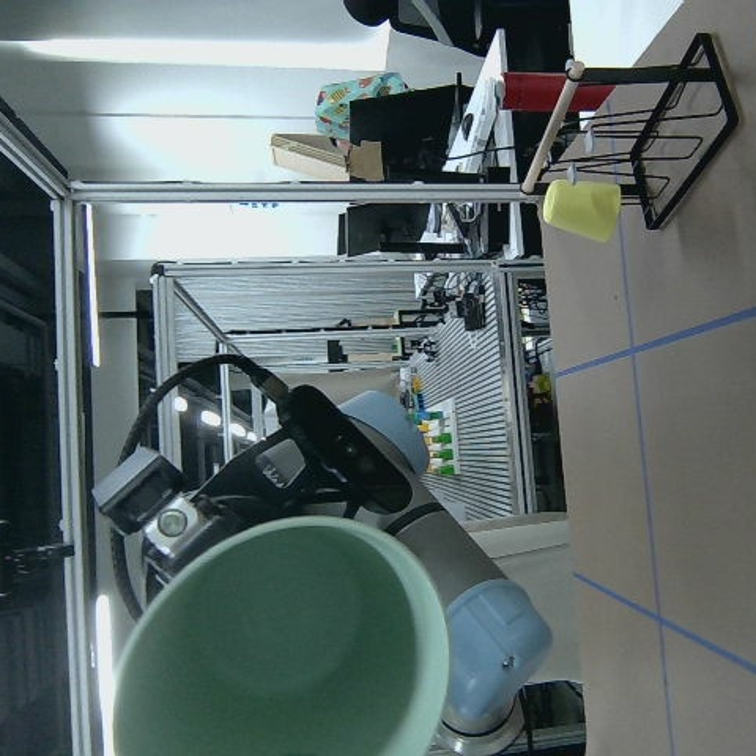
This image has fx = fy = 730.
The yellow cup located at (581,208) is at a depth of 91 centimetres.
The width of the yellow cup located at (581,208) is 7 centimetres.
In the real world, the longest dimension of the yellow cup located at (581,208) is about 9 centimetres.
